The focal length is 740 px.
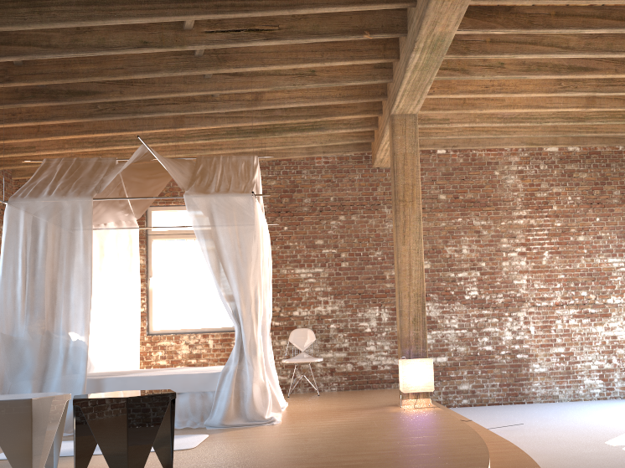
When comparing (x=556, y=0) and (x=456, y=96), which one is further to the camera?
(x=456, y=96)

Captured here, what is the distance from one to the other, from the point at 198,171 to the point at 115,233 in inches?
68.9

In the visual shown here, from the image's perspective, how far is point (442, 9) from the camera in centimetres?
547

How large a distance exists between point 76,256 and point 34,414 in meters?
2.81

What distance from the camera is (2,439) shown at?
164 inches

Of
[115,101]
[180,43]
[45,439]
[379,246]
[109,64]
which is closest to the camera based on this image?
[45,439]

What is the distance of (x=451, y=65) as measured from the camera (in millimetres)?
7691

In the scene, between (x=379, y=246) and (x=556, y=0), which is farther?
(x=379, y=246)

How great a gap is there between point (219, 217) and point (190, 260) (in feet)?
12.2

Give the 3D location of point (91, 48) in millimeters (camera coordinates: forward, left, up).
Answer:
(6484, 1839, 1540)

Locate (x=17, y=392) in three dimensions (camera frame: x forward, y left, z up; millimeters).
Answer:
(6654, 2567, -1392)

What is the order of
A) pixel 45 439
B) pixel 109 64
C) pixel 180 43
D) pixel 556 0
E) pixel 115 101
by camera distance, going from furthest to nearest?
pixel 115 101 → pixel 109 64 → pixel 180 43 → pixel 556 0 → pixel 45 439

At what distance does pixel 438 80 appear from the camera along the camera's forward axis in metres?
8.28

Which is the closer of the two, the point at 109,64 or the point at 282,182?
the point at 109,64

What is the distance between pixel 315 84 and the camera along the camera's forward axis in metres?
7.66

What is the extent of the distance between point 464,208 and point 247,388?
5.07 metres

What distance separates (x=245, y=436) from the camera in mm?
5835

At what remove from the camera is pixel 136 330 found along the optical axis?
28.3 ft

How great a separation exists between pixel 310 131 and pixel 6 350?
174 inches

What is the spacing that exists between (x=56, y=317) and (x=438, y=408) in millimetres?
3710

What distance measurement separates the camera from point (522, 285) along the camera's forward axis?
34.0 ft

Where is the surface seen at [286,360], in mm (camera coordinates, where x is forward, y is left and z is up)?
(9612, 323, -1649)

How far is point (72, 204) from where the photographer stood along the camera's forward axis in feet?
22.7
